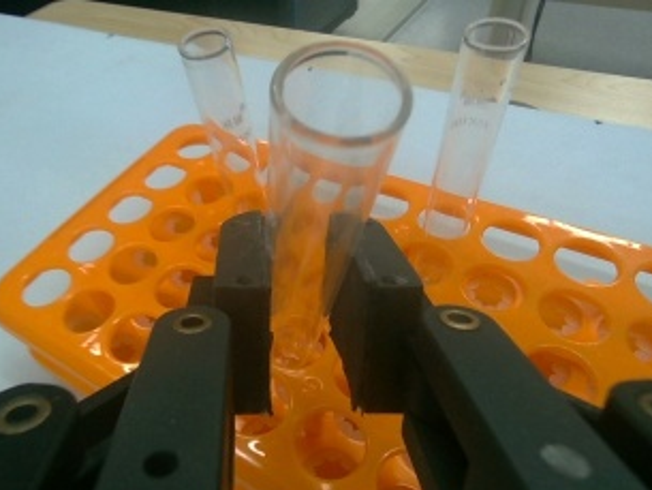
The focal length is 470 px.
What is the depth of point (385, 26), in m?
1.971
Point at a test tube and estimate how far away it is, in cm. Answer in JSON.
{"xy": [497, 37], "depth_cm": 11.3}
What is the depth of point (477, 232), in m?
0.159
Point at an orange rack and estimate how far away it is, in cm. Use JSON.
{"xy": [599, 300], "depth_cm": 13.7}
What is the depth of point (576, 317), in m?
0.137
